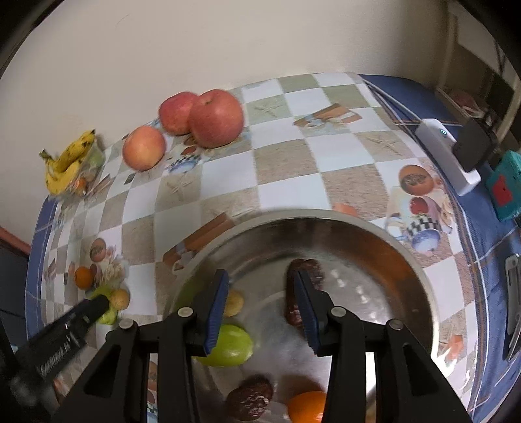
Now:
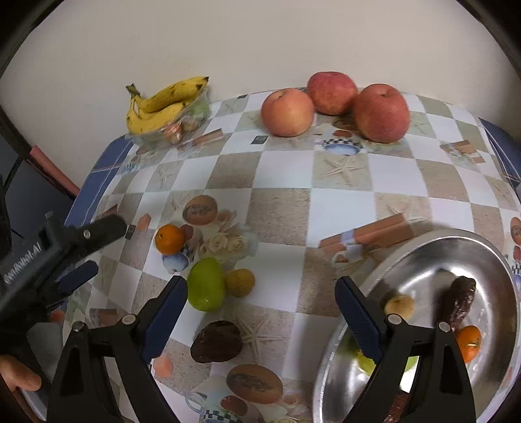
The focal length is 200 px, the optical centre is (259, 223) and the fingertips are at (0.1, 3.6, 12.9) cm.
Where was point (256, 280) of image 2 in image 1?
[131, 295]
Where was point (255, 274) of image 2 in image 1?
[130, 290]
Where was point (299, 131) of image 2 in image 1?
[152, 163]
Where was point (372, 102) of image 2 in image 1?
[194, 115]
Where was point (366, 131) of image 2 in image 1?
[201, 142]
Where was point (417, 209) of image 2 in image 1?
[242, 202]
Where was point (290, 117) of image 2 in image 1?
[138, 155]
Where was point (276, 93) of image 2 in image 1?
[129, 136]
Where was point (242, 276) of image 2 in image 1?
[117, 294]
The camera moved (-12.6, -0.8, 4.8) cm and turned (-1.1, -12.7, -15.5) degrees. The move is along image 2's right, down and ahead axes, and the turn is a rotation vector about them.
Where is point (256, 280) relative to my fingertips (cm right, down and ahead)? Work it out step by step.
Match in image 1: (131, 295)
Lens distortion: too large to triangulate
Estimated depth ~ 18.7 cm
Right of the camera ~ -0.3 cm
Down from the camera ~ 5.5 cm
Offset = (right, down, depth) - fingertips = (-0.3, 5.5, 18.7) - (0.1, 3.6, 12.9) = (-0.4, 1.9, 5.8) cm
Would the fingertips close on that exact spot? no
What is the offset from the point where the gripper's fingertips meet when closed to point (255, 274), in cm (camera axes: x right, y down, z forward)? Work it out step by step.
Match in image 1: (130, 290)
Lens distortion: too large to triangulate
Estimated depth ~ 19.0 cm
Right of the camera = (x - centre x) * depth / focal length = (255 - 259) * 19.0 / 200 = -0.4 cm
Down from the camera = (y - centre y) * depth / focal length = (274 - 223) * 19.0 / 200 = 4.8 cm
Offset = (right, down, depth) - fingertips = (-0.4, 4.8, 19.0) - (0.1, 3.6, 12.9) = (-0.5, 1.2, 6.1) cm
Would the fingertips close on that exact spot? no
